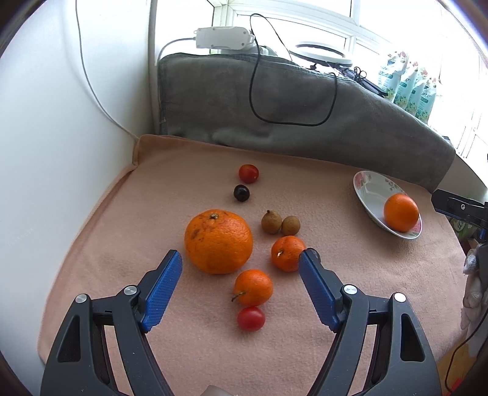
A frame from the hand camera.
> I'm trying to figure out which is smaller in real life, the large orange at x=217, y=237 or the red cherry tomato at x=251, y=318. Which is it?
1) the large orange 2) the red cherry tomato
2) the red cherry tomato
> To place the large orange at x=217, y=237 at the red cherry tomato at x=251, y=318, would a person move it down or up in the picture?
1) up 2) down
2) down
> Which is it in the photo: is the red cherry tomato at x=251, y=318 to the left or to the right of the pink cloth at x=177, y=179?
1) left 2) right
2) right
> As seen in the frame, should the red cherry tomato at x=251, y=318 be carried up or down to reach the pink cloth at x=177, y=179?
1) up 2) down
1) up
